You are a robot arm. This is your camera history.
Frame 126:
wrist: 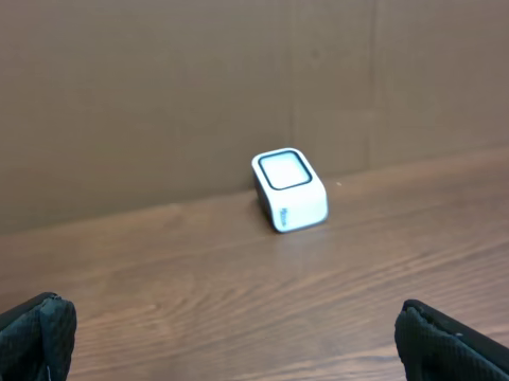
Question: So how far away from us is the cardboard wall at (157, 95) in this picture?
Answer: It's 58 centimetres away.

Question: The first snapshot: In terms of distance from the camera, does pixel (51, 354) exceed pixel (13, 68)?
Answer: Nope.

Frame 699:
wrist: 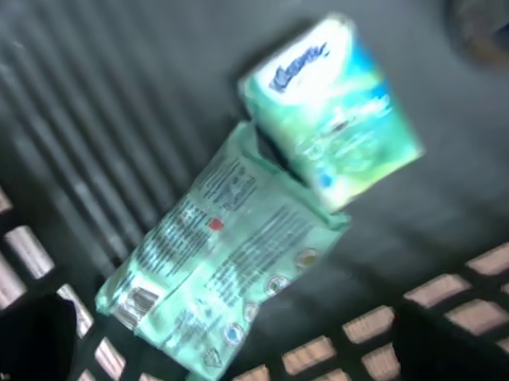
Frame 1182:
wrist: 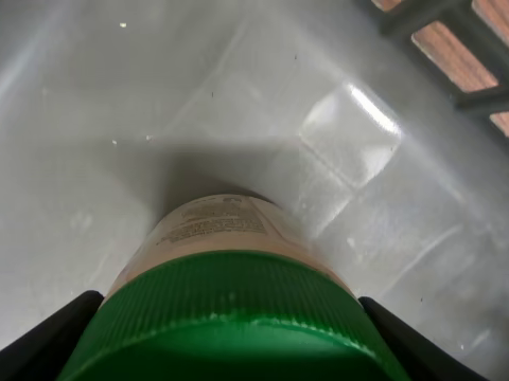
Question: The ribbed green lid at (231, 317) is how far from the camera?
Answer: It's 5 centimetres away.

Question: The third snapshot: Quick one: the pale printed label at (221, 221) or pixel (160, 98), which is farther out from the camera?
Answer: That's pixel (160, 98).

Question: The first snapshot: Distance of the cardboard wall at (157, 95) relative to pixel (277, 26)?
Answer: Roughly 23 centimetres in a straight line.

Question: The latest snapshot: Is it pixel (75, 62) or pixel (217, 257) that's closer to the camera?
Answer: Closer: pixel (217, 257)

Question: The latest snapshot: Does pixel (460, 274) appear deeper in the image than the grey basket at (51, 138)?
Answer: Yep.

